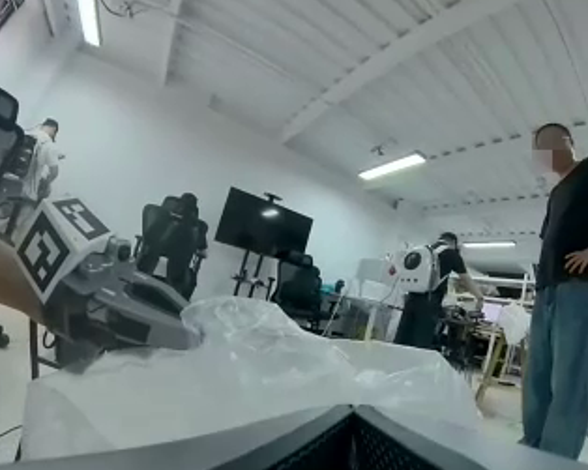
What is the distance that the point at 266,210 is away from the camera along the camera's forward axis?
387.4 centimetres

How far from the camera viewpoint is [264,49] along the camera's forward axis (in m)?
2.917

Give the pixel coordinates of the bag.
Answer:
(229,366)

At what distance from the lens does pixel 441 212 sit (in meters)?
5.108

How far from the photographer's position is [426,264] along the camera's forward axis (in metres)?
2.200

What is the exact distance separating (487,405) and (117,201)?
4.634 metres

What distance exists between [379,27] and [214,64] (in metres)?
2.062

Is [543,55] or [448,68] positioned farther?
[448,68]

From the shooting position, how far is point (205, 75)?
11.779 ft

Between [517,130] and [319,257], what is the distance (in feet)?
10.822

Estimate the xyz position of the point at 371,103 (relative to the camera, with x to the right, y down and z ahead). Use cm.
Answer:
(86.6, -158.5, 318.3)

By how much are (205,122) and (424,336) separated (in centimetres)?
385.1

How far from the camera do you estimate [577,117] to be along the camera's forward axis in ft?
6.224

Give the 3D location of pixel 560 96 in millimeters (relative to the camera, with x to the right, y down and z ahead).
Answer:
(2398, -1444, 1837)

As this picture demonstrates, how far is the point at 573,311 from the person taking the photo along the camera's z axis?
0.713 metres

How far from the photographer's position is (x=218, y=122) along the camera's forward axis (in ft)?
13.249

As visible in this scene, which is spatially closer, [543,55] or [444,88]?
[543,55]

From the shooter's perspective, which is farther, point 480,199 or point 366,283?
point 480,199
